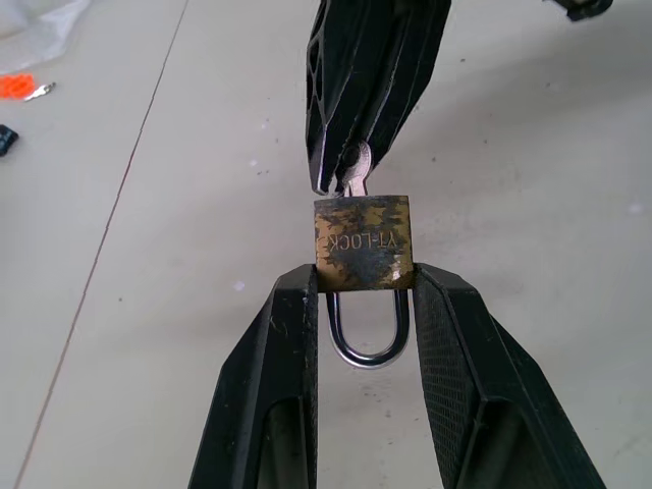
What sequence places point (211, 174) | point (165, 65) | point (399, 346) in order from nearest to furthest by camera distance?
point (399, 346) < point (211, 174) < point (165, 65)

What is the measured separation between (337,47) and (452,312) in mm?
66

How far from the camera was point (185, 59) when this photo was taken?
35.9 centimetres

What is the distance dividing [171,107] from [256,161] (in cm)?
11.5

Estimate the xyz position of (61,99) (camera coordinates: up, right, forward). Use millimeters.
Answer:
(136, -245, 368)

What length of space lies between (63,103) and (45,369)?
0.267 m

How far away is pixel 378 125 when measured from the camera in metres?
0.102

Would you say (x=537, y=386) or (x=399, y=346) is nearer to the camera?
(x=537, y=386)

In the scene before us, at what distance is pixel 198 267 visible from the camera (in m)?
0.221

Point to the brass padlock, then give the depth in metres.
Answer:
[363,242], 0.095 metres

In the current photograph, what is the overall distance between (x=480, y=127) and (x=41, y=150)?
1.106 ft

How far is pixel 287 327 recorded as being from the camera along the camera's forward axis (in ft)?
0.230

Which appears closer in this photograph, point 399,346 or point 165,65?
point 399,346

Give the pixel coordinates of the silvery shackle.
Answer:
(370,327)

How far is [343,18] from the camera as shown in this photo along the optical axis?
9.3 centimetres

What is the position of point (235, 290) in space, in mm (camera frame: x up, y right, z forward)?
(-23, -46, 205)

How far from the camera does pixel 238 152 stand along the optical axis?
269 millimetres

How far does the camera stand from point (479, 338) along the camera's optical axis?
0.218 feet

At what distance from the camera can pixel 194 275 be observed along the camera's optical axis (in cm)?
21.8
